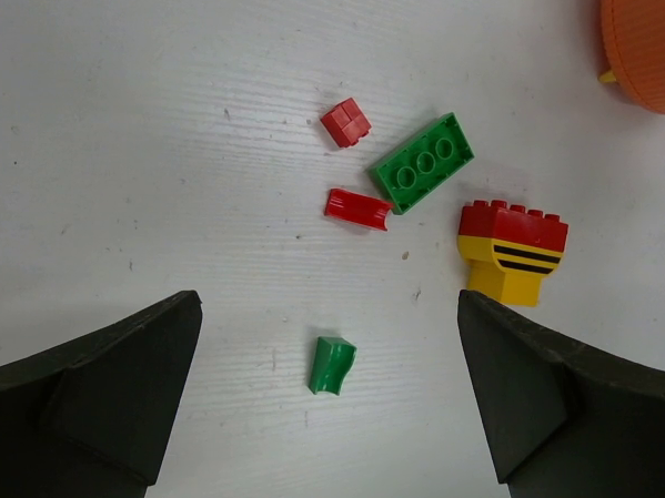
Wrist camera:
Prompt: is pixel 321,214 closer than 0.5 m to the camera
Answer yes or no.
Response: Yes.

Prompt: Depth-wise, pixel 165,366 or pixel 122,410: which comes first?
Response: pixel 122,410

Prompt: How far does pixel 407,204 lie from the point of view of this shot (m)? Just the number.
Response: 0.252

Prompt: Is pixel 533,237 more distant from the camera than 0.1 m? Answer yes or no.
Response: Yes.

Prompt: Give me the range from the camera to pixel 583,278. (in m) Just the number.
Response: 0.335

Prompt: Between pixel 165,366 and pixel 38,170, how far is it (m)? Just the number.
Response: 0.126

